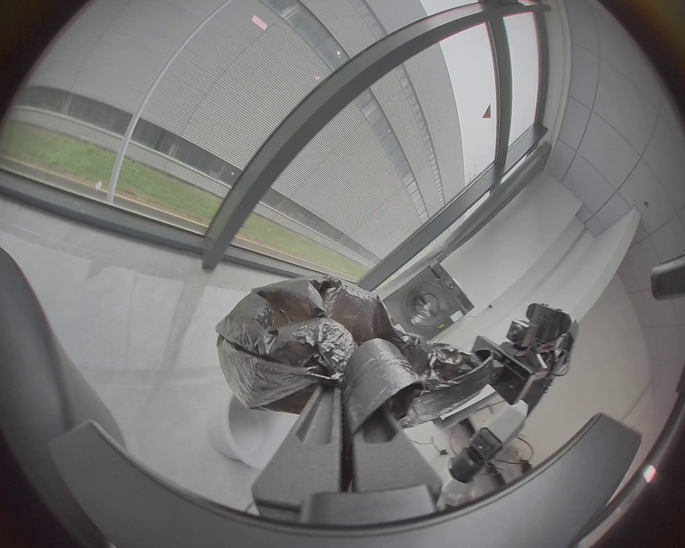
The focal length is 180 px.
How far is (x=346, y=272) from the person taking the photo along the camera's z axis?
1594mm

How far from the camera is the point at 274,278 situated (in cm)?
99.5
